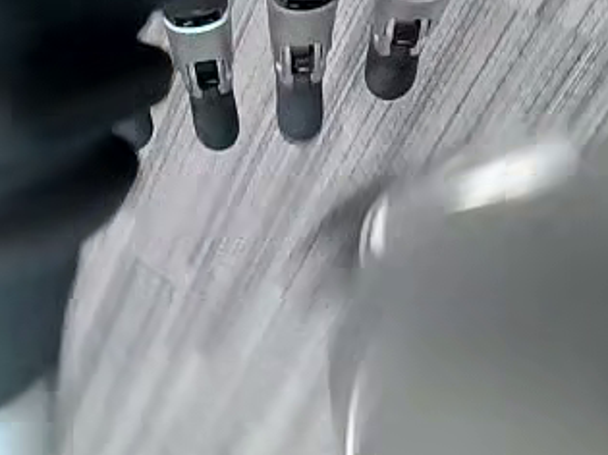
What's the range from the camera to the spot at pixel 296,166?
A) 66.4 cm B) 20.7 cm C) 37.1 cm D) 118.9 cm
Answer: A
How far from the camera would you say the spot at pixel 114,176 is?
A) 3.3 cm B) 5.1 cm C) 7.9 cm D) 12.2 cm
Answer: C
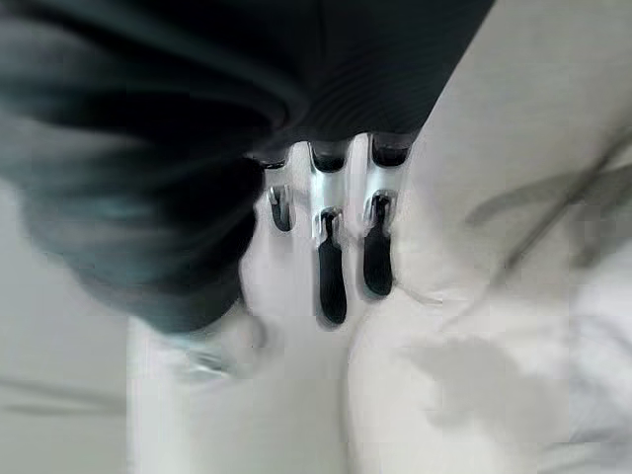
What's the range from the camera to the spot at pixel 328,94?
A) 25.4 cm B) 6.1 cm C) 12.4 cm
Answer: B
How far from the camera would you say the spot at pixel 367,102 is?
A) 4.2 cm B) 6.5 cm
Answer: B
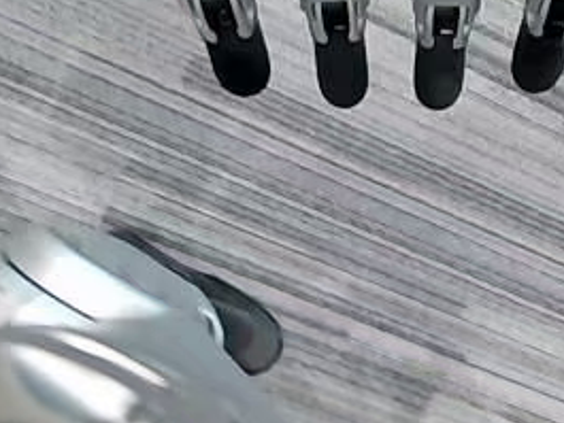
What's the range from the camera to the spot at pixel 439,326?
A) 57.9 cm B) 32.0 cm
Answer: A
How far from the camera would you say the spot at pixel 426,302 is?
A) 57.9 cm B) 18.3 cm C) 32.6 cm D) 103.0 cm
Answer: A
